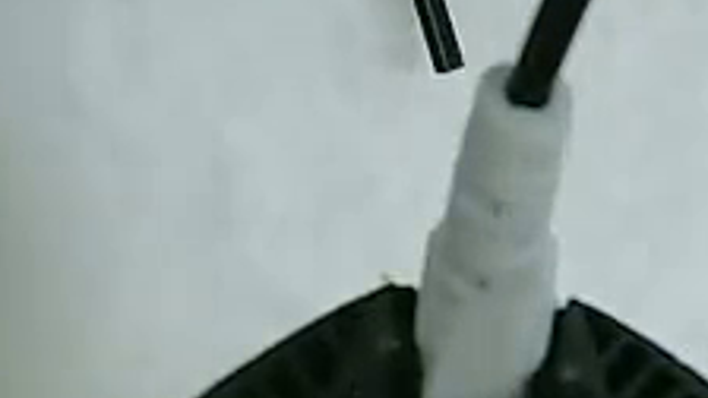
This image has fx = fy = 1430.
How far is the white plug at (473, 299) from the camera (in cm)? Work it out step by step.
Real span ≈ 1.3 cm
Endpoints: (417, 294), (559, 308)
Apparent span = sqrt((559 - 417)^2 + (308 - 294)^2) = 143 px
Depth = focal length * real span / apparent span = 1430 * 1.3 / 143 = 13.0 cm
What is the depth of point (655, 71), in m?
0.231
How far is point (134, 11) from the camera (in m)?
0.228
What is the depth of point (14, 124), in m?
0.234
